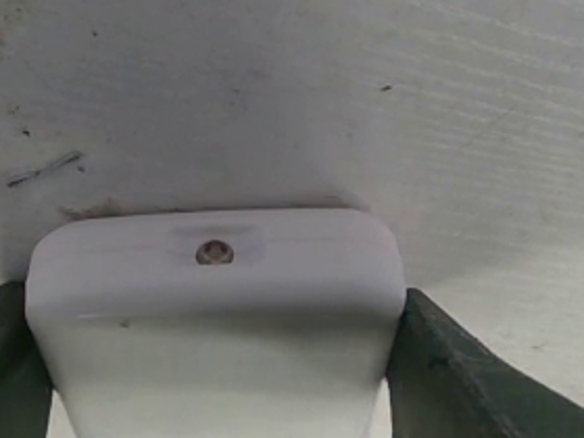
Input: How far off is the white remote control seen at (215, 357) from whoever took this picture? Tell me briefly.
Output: 0.135 m.
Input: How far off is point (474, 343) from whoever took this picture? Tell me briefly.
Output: 0.113 m.
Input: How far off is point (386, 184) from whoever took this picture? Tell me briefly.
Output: 0.131 m.
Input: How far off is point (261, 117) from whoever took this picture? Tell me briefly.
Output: 0.117 m.
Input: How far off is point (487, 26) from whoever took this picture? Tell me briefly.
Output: 0.107 m.
